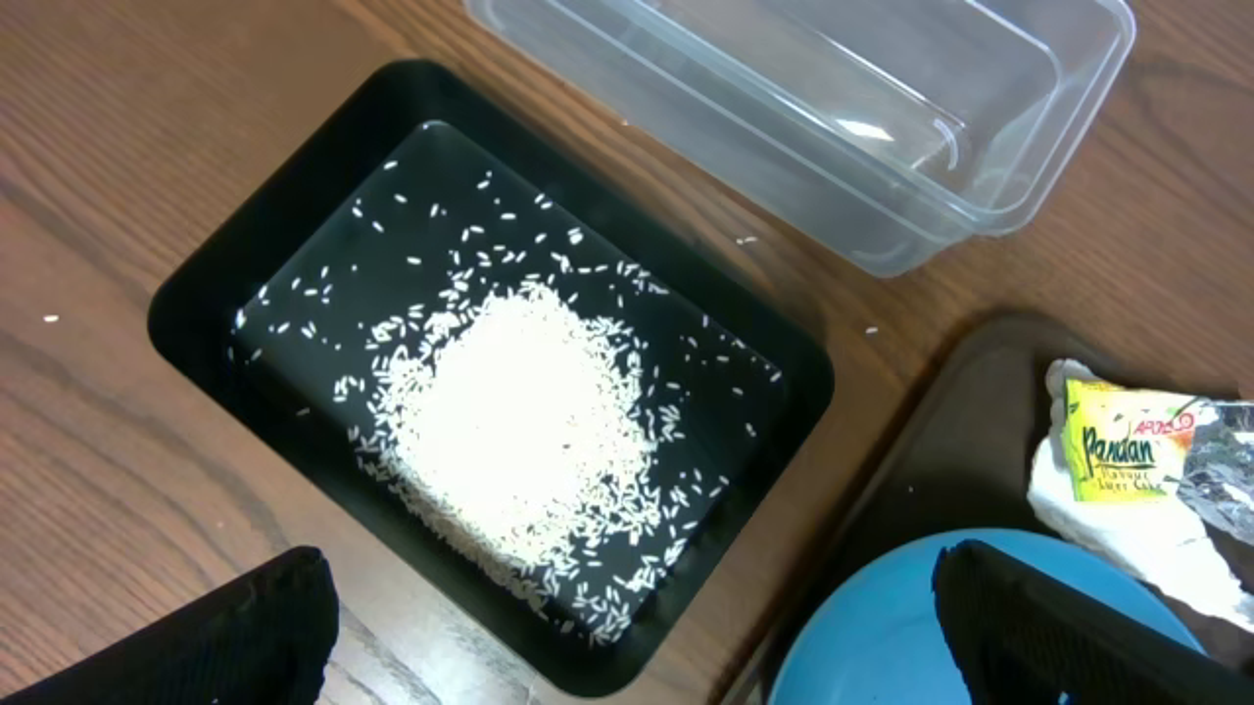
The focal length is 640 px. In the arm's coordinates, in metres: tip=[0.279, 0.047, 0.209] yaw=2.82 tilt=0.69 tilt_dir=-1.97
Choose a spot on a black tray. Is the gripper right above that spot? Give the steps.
Black tray: at (218, 294)
Where the gripper would land: (598, 528)
Error right in the picture ≈ -0.188 m
Error up in the picture ≈ 0.108 m
Picture right, in the arm's axes = (cos(yaw), sin(yaw)) = (cos(2.82), sin(2.82)) = (-0.949, 0.316)
Picture up, in the arm's axes = (-sin(yaw), cos(yaw)) = (-0.316, -0.949)
Move = error right × picture right + error up × picture up = -0.188 × (-0.949, 0.316) + 0.108 × (-0.316, -0.949) = (0.144, -0.162) m
Target = tip + move = (0.279, 0.047) + (0.144, -0.162) = (0.423, -0.115) m
Length of the move = √(0.144² + (-0.162)²) = 0.217 m
Lined up (within 0.02 m)? 0.217 ≥ 0.02, so no
